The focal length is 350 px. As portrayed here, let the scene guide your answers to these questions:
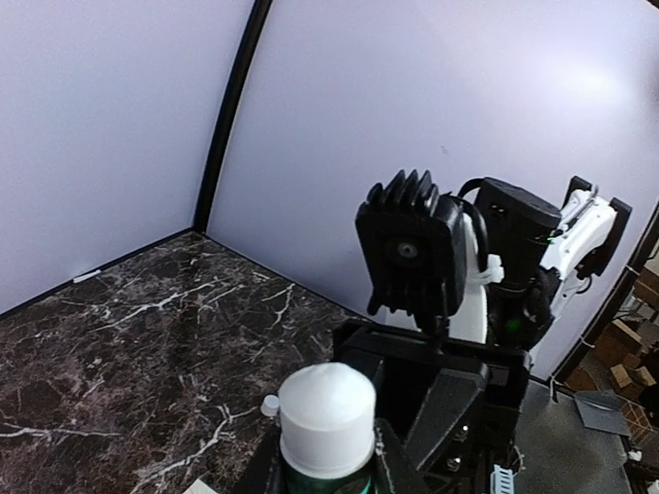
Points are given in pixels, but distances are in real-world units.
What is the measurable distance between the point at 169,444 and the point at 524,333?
0.40 m

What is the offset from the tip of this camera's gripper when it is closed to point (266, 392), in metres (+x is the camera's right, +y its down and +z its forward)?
(-0.084, 0.161, 0.402)

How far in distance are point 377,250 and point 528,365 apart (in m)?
0.09

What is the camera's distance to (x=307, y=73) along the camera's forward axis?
0.72 m

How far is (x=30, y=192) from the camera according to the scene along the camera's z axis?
40.9 centimetres

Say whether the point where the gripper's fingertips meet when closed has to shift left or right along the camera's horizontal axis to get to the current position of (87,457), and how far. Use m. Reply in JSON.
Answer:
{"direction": "left", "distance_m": 0.271}

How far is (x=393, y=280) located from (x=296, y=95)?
2.341 feet

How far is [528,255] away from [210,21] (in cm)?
71.8

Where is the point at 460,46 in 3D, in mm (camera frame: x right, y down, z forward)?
(281, -405, 594)

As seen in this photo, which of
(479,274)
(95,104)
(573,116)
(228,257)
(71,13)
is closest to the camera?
(479,274)

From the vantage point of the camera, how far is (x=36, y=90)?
346 millimetres

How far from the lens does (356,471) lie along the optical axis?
7.0 cm

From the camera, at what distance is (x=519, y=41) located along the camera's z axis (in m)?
0.55

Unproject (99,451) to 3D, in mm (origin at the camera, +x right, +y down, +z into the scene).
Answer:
(-259, 237, 310)

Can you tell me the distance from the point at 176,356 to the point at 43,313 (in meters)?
0.24

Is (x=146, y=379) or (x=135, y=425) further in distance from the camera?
(x=146, y=379)

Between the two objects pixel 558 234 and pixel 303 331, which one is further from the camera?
pixel 303 331

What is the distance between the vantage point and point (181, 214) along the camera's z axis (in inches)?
33.13

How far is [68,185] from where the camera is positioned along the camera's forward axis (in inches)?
18.86

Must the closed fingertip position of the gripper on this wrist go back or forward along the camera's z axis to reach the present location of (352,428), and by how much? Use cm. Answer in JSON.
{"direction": "back", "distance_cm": 2.5}

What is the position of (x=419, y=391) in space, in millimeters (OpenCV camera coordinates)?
(45, 66, 150)

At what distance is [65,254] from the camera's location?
52.4 centimetres

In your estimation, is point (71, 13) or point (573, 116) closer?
point (71, 13)

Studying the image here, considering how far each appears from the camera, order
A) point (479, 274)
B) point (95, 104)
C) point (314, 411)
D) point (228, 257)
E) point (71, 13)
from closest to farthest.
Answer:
point (314, 411), point (479, 274), point (71, 13), point (95, 104), point (228, 257)

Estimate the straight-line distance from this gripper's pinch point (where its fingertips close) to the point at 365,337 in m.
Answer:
0.08

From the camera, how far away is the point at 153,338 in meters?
0.51

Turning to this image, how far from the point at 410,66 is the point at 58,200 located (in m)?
0.70
